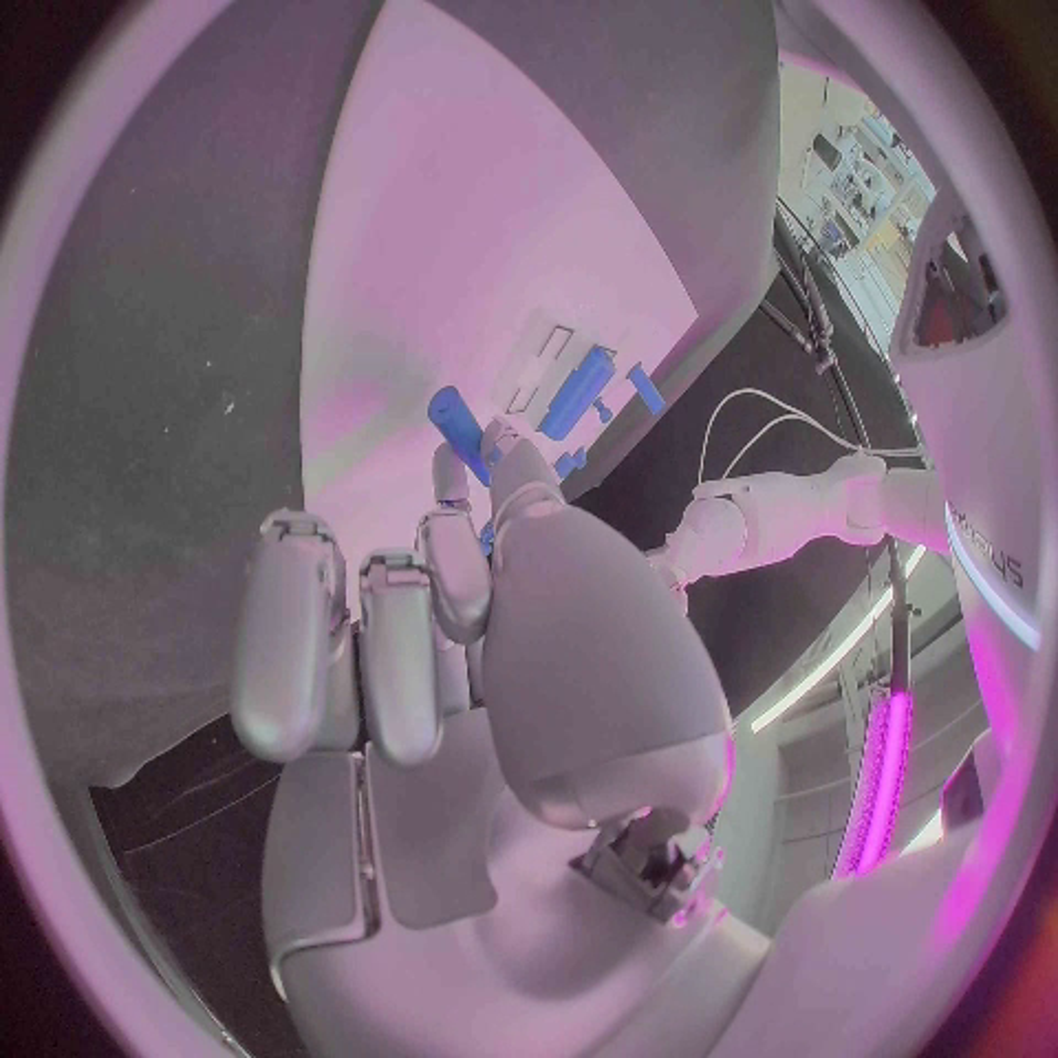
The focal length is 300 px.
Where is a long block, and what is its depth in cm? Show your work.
Location: (576, 391)
Opposite edges: (546, 436), (610, 351)
Size in pixels = √((610 - 546)² + (436 - 351)²) = 106 px
Actual size ≈ 6.3 cm
Distance = focal length · actual size / size in pixels = 300 · 6.3 / 106 = 17.8 cm
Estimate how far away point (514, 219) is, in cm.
9.0
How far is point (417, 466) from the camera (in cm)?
17.9
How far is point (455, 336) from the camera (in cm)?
11.9
